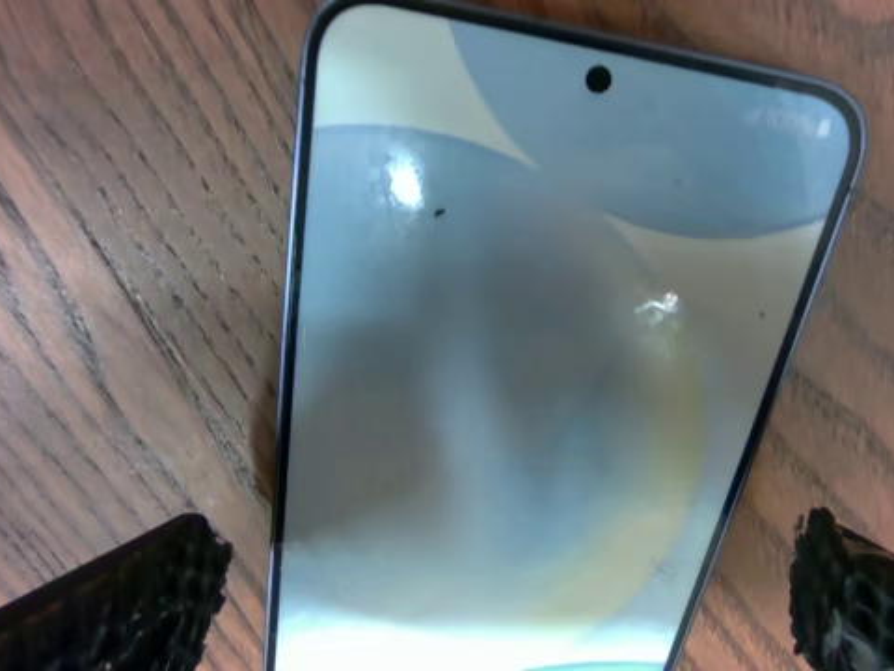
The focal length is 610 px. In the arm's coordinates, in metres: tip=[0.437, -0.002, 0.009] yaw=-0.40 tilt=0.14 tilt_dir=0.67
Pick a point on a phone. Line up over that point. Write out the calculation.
Phone: pixel (574, 187)
Spot straight below the gripper: (507, 523)
Gap right in the image ≈ 0.008 m
Gap up in the image ≈ 0.055 m
Image right, in the arm's axes = (cos(yaw), sin(yaw)) = (cos(-0.40), sin(-0.40)) = (0.921, -0.389)
Image up, in the arm's axes = (-sin(yaw), cos(yaw)) = (0.389, 0.921)
Move = gap right × image right + gap up × image up = 0.008 × (0.921, -0.389) + 0.055 × (0.389, 0.921) = (0.029, 0.048) m
Goal = tip + move = (0.437, -0.002) + (0.029, 0.048) = (0.466, 0.046) m
Length of the move = √(0.029² + 0.048²) = 0.056 m
Lined up before moving (within 0.02 m)? 0.056 ≥ 0.02, so no
